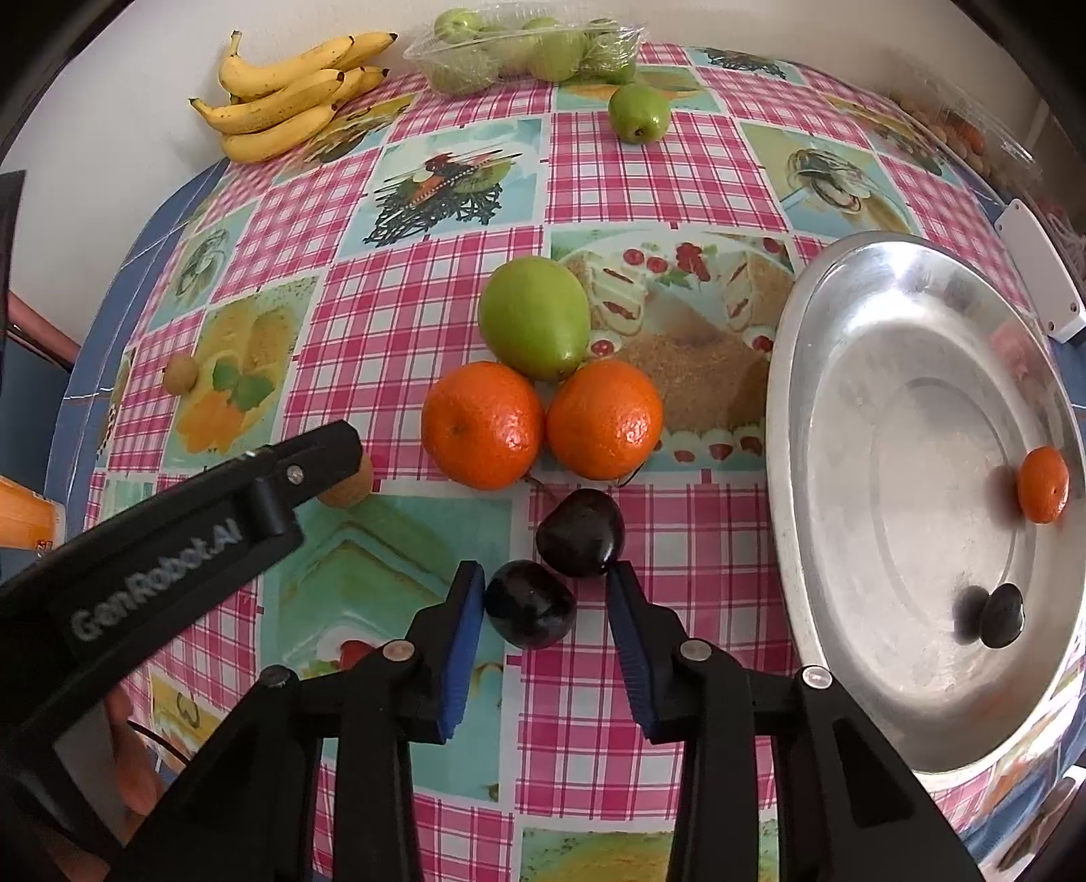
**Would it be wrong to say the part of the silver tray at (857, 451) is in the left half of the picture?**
Yes.

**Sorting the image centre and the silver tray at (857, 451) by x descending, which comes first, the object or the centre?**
The object.

